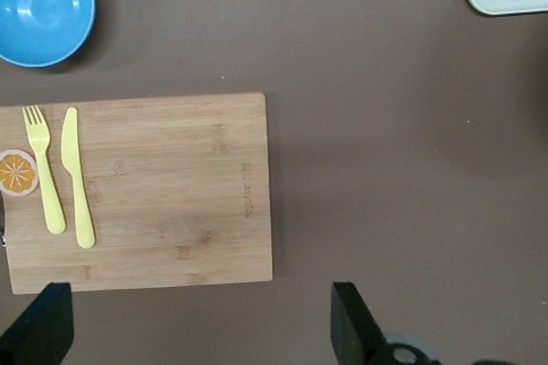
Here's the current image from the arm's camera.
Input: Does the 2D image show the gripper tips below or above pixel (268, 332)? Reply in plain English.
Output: In the 2D image, the gripper tips are above pixel (268, 332).
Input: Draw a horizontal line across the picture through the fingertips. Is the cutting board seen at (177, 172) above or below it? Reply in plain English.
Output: The cutting board seen at (177, 172) appears above the fingertips in the picture.
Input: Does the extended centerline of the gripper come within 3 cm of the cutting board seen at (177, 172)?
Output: Nope
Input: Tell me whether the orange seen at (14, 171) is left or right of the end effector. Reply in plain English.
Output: The orange seen at (14, 171)? left.
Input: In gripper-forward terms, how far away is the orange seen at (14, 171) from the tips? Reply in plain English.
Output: 35.9 cm forward.
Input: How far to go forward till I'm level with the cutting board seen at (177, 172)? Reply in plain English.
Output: 36.6 cm more.
